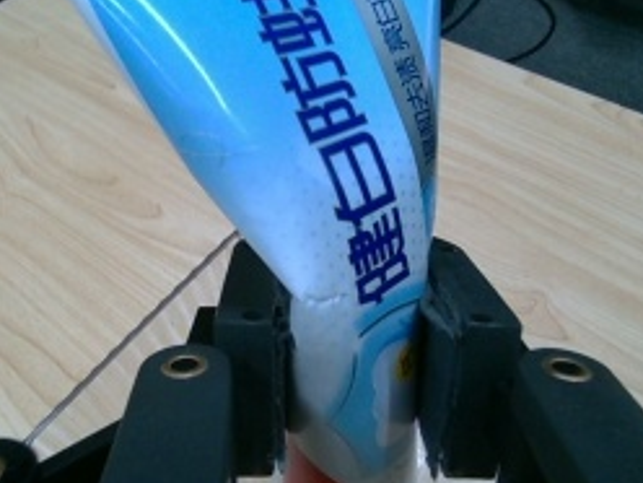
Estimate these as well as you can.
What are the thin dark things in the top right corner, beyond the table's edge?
Black cables
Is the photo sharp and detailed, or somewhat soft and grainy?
Somewhat soft and grainy
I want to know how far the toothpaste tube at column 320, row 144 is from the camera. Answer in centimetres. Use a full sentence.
The range from the camera to the toothpaste tube at column 320, row 144 is 7.6 cm.
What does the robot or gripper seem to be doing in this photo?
Gripping a tube
